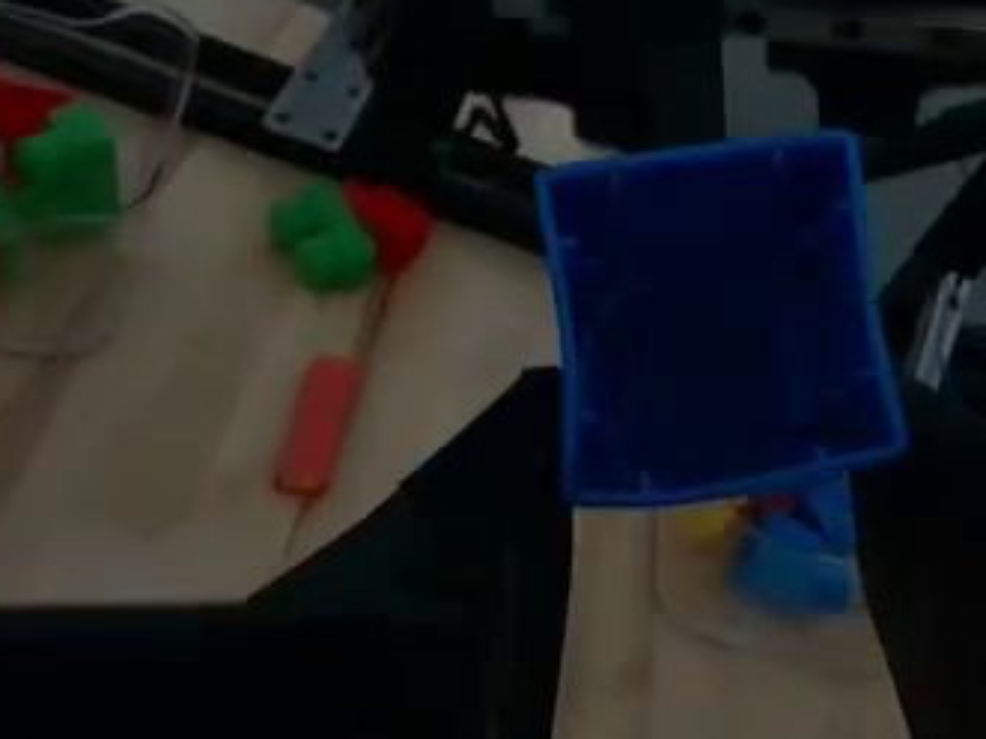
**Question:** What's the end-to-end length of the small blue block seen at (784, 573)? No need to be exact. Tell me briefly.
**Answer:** Probably 64 millimetres.

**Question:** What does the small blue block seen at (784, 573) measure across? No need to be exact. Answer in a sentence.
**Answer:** I'd say 45 millimetres.

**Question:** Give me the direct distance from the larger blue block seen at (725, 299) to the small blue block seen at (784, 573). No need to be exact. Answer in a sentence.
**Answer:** I'd say 431 millimetres.

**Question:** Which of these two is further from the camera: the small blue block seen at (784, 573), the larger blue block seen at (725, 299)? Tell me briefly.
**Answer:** The small blue block.

